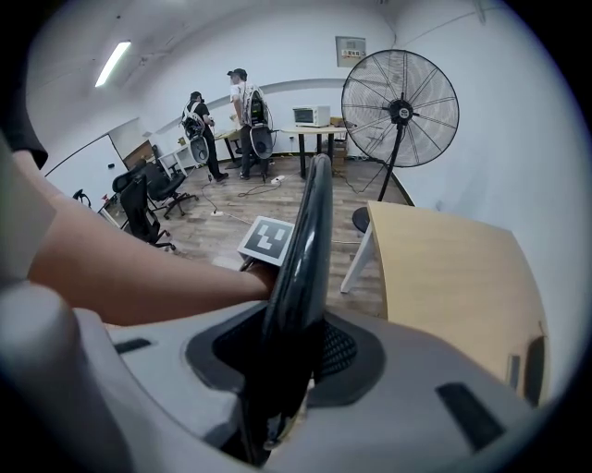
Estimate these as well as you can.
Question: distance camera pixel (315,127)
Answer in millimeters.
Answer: around 1500 millimeters

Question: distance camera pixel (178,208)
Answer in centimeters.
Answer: around 201.1 centimeters

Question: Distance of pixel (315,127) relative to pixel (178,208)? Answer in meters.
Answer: around 2.448 meters

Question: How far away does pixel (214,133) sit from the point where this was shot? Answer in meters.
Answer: around 2.614 meters

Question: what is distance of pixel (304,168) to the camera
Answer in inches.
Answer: around 82.6 inches

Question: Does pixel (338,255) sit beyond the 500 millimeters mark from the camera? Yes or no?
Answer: yes

